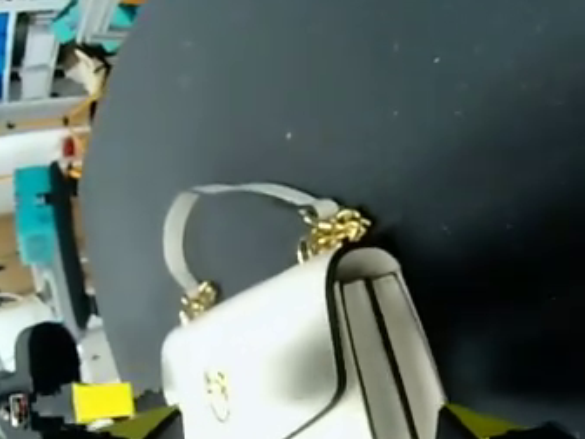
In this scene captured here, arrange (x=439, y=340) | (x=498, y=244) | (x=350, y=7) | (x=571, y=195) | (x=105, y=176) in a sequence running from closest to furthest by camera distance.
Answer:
(x=571, y=195)
(x=498, y=244)
(x=439, y=340)
(x=350, y=7)
(x=105, y=176)

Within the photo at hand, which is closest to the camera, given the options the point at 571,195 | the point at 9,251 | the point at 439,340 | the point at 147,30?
the point at 571,195

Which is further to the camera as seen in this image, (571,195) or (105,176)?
(105,176)

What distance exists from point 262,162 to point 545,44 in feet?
0.550

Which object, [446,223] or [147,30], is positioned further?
[147,30]

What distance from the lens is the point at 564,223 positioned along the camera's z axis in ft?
0.337

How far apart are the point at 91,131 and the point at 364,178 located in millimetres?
603

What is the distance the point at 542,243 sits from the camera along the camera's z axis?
0.110 metres

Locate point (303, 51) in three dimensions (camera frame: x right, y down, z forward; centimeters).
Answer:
(0.5, -9.4, 19.1)

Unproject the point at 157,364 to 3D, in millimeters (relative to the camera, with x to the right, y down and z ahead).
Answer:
(-179, 184, 433)

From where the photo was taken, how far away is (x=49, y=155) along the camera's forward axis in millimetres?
3074

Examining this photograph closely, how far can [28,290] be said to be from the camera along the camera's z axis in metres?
2.470

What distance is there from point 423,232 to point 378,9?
10.8cm

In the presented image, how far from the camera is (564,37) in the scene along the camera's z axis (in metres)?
0.095

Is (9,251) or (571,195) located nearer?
(571,195)

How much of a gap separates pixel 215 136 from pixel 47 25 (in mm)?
3147

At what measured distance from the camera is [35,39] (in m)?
2.235

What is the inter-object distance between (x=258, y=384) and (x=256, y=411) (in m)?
0.015

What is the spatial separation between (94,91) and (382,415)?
2.975 m

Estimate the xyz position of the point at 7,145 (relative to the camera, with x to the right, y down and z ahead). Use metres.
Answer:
(-2.594, -0.787, 2.611)

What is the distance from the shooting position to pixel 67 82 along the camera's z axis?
300.0 cm

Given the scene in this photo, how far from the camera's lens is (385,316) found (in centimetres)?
13.8

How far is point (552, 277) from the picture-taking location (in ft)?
0.350
